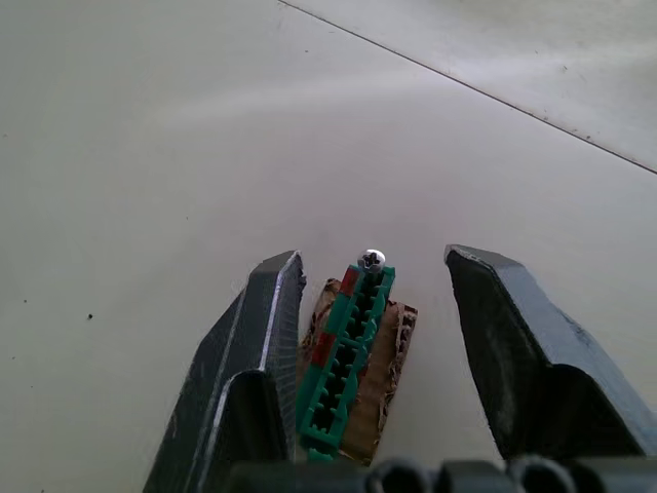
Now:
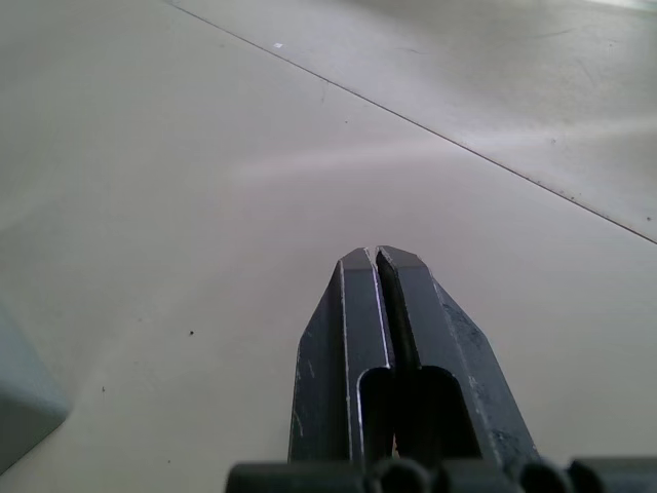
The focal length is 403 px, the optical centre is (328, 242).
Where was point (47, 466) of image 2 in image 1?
out of view
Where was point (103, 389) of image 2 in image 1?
out of view
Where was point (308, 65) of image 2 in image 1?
out of view
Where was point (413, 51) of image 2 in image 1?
out of view
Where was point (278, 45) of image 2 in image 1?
out of view
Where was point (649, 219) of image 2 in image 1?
out of view
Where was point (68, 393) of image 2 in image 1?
out of view
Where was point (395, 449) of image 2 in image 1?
on the gripper
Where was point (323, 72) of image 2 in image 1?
out of view
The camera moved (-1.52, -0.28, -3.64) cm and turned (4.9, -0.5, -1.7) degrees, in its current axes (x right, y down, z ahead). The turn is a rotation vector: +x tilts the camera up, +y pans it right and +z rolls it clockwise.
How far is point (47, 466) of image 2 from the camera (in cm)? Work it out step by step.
Match in image 1: out of view, so can't triangulate
Depth: about 12.8 cm
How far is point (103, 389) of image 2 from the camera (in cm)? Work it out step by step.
Match in image 1: out of view, so can't triangulate
Depth: about 13.9 cm
